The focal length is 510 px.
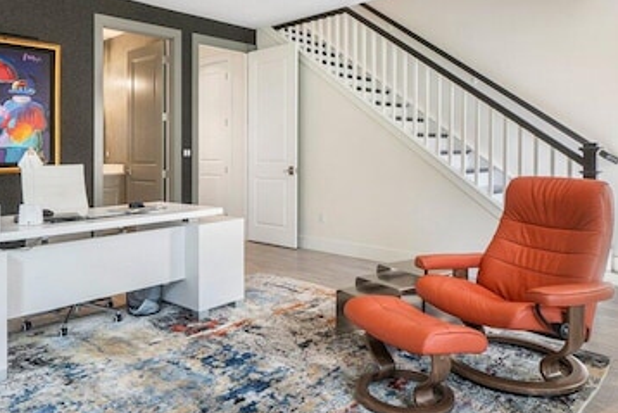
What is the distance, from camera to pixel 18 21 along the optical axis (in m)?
4.16

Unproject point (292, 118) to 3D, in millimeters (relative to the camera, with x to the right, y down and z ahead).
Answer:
(-209, -1054, 5998)

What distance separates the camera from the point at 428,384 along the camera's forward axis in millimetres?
2402

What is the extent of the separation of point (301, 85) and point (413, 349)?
4361mm

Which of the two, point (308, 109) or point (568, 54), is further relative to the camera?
point (308, 109)

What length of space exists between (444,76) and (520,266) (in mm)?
2611

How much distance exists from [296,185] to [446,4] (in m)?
2.66

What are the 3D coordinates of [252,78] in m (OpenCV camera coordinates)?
(-0.72, -1.62, 6.32)

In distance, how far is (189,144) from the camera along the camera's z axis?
560cm

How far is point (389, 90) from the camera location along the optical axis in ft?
18.8

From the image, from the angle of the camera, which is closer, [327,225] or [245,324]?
[245,324]

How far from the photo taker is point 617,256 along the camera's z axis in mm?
4936

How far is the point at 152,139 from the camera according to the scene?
5767mm

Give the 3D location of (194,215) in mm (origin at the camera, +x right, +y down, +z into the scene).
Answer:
(-810, 52, 3542)

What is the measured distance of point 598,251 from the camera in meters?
2.72

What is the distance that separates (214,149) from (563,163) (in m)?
4.16

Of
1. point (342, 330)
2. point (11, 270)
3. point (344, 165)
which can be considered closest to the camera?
point (11, 270)

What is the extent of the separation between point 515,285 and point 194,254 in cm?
199

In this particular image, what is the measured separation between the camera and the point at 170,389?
98.3 inches

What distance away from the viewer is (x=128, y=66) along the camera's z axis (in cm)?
624

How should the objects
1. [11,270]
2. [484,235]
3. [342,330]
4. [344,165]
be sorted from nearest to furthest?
[11,270] < [342,330] < [484,235] < [344,165]

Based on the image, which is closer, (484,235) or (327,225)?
(484,235)

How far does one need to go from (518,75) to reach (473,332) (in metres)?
3.75
